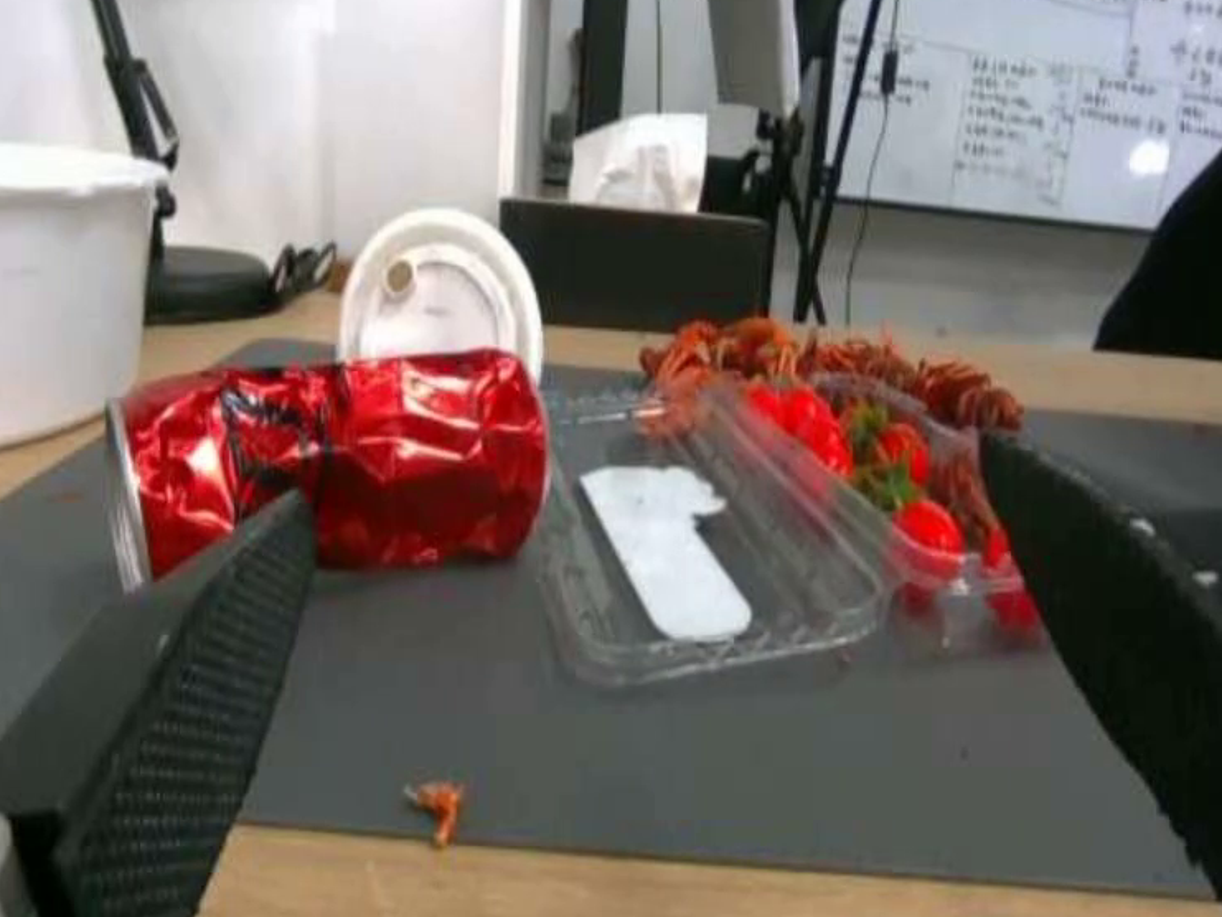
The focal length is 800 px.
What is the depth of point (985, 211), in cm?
250.4
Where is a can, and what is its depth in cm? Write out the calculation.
Position in the image: (413, 454)
Opposite edges: (111, 485), (547, 448)
Size in the image = √((547 − 111)² + (485 − 448)²) = 438 px
True size ≈ 12.8 cm
Depth = focal length × true size ÷ size in the image = 800 × 12.8 ÷ 438 = 23.4 cm
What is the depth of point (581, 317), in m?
0.674
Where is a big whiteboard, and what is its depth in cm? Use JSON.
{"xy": [1105, 0], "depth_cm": 237.2}
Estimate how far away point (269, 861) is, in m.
0.163
